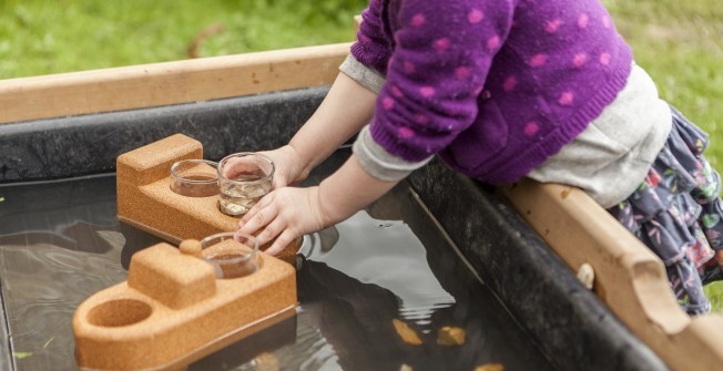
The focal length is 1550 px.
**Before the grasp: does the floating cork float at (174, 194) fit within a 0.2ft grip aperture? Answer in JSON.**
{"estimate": false}

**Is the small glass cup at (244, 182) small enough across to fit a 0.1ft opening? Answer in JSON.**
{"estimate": false}

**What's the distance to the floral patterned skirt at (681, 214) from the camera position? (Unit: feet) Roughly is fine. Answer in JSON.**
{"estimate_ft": 5}

